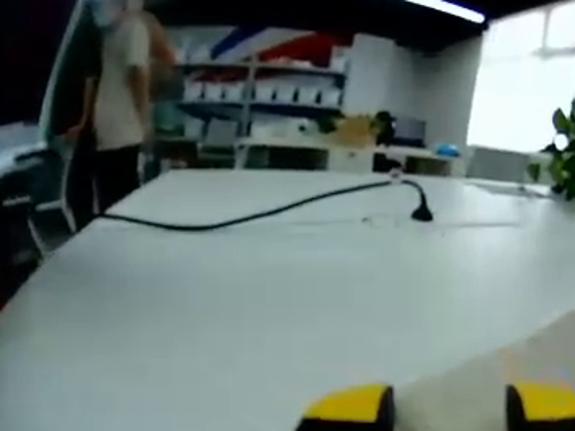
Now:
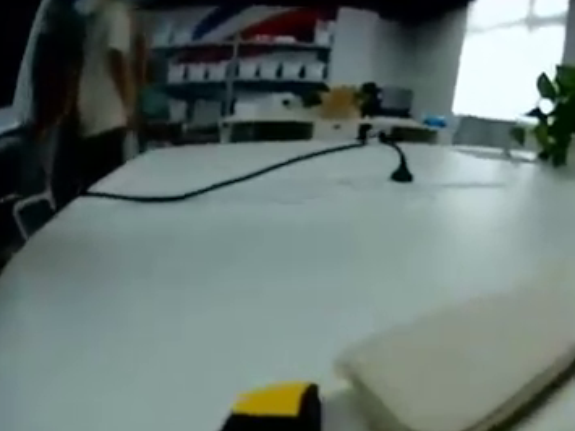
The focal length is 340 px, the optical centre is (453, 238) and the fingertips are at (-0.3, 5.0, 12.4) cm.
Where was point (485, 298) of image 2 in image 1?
[510, 348]
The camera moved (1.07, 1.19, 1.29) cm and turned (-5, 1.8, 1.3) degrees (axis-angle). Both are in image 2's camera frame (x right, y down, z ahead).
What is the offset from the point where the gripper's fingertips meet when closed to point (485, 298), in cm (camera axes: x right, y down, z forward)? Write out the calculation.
Same point in image 1: (510, 348)
Lens distortion: too large to triangulate
Depth ≈ 16.6 cm
Right of the camera = (x - centre x) · depth / focal length = (485 - 453) · 16.6 / 340 = 1.6 cm
Down from the camera = (y - centre y) · depth / focal length = (298 - 238) · 16.6 / 340 = 2.9 cm
Offset = (right, down, depth) - fingertips = (1.6, 2.9, 16.6) - (-0.3, 5.0, 12.4) = (1.9, -2.1, 4.2) cm
Between the fingers? no
